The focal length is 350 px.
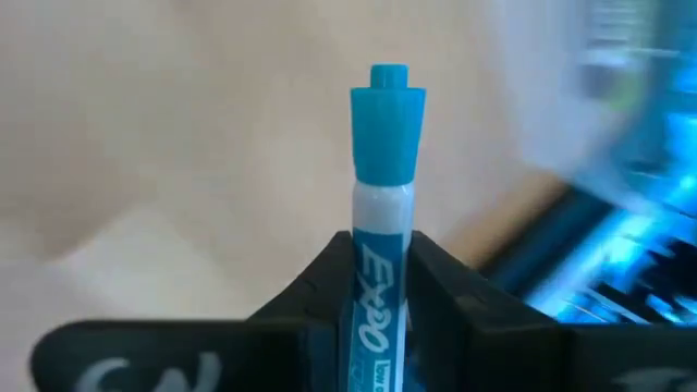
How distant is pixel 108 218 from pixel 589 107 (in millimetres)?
317

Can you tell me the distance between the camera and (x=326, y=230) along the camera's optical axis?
191 millimetres

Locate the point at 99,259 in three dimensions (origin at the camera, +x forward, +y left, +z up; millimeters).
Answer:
(142, 99, -26)

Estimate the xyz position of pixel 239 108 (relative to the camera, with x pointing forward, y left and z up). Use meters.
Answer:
(0.147, 0.044, 0.036)

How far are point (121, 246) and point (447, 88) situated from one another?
0.577ft

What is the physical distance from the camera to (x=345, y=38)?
15.9cm

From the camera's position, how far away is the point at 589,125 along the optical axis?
0.915 ft

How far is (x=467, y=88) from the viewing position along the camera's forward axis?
205mm

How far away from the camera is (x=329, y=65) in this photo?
0.160m

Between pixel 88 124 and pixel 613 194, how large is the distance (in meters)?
0.393

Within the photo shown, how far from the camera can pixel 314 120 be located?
0.543ft

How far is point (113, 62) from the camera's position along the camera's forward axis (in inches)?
4.79

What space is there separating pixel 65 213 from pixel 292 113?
0.312 ft

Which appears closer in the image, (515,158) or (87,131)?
(87,131)

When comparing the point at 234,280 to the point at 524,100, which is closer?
the point at 234,280

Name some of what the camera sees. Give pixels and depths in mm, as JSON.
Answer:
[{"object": "light-blue capped marker", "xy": [383, 207], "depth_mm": 85}]

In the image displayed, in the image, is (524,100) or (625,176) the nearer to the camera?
(524,100)

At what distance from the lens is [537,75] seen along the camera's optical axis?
0.751 ft
